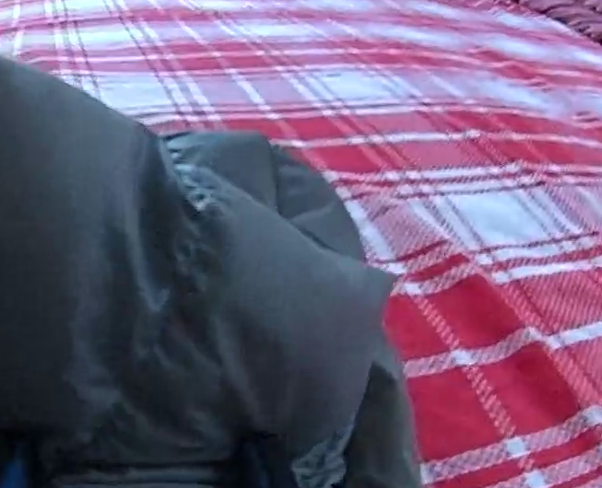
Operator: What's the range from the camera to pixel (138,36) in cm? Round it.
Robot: About 47cm from the camera.
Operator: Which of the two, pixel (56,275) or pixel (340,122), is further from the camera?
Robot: Looks like pixel (340,122).
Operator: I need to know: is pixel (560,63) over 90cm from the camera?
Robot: no
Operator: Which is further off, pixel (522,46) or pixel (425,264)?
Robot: The more distant is pixel (522,46).
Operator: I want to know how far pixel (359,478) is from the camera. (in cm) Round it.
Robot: It's about 11cm away.
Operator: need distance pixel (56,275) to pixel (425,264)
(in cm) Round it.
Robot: Estimated: 17cm.
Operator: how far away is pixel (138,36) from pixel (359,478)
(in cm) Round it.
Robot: It's about 45cm.
